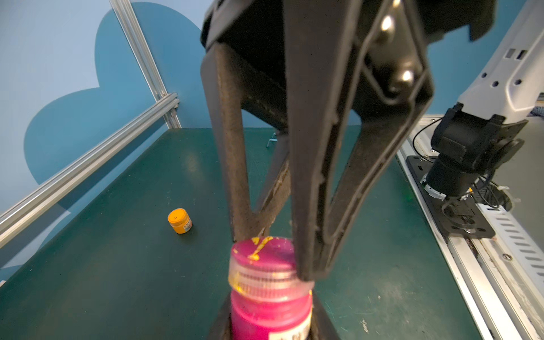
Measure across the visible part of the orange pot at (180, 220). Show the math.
Actual size ≈ 4.5 cm
Edges: (173, 210), (186, 232)
Apparent size = √((186 - 173)² + (232 - 210)²) = 26 px
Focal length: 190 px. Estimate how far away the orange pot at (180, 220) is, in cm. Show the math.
Distance = focal length · actual size / apparent size = 190 · 4.5 / 26 = 32.9 cm
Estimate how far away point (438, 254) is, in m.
0.291
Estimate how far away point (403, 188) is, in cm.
38.7
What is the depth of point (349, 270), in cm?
28.4
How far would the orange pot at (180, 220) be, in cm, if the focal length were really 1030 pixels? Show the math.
Distance = focal length · actual size / apparent size = 1030 · 4.5 / 26 = 178.3 cm
